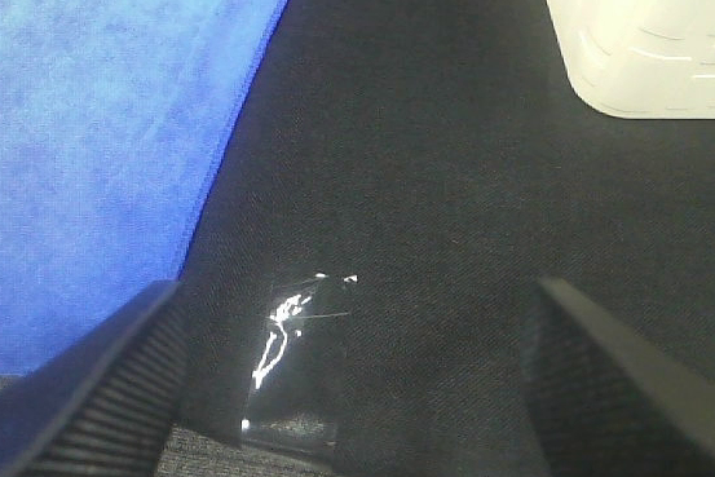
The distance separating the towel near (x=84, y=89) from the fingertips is 34.7cm.
